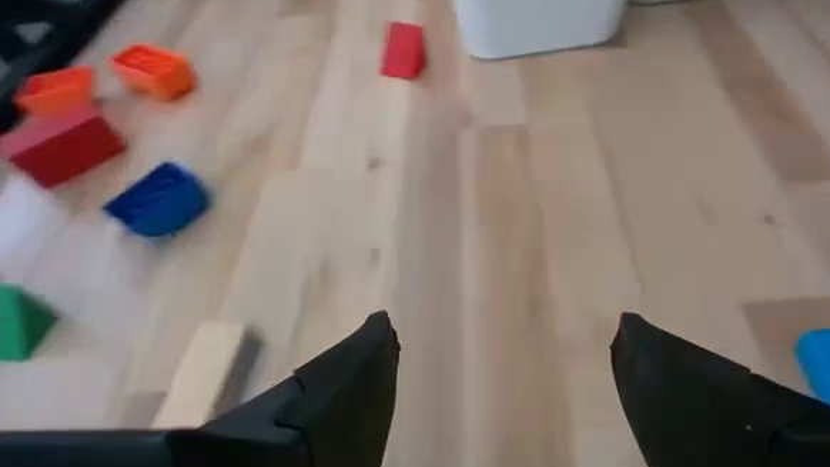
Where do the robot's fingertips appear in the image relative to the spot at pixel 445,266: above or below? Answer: The robot's fingertips appear below the spot at pixel 445,266 in the image.
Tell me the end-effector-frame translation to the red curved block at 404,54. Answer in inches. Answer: Move the gripper 2.1 inches left, 3.2 inches up and 11.2 inches forward.
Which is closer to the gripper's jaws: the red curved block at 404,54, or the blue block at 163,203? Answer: The blue block, it's closer.
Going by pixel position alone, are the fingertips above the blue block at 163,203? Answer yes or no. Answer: No.
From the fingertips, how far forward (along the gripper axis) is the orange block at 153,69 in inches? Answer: 11.4 inches from the fingertips.
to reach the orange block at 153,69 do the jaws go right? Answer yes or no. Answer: no
